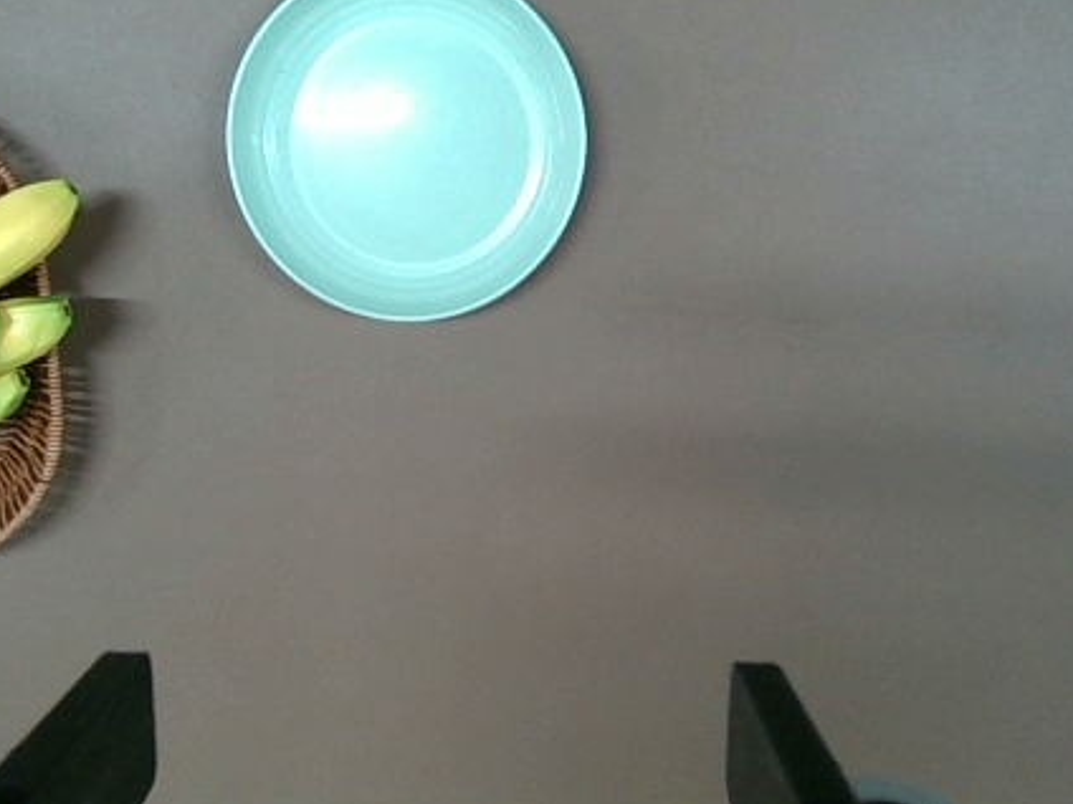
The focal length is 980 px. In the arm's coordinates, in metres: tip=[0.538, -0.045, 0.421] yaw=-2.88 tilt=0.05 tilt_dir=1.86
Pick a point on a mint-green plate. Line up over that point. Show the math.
Mint-green plate: pixel (408, 137)
Where the gripper would land: (486, 351)
Error right in the image: about -0.041 m
Error up in the image: about 0.126 m
Image right, in the arm's axes = (cos(yaw), sin(yaw)) = (cos(-2.88), sin(-2.88)) = (-0.966, -0.259)
Image up, in the arm's axes = (-sin(yaw), cos(yaw)) = (0.259, -0.966)
Move = error right * image right + error up * image up = -0.041 * (-0.966, -0.259) + 0.126 * (0.259, -0.966) = (0.072, -0.111) m
Target = tip + move = (0.538, -0.045) + (0.072, -0.111) = (0.610, -0.156) m
Distance to move = sqrt(0.072^2 + (-0.111)^2) = 0.132 m
Lined up before moving (within 0.02 m)? 0.132 >= 0.02, so no
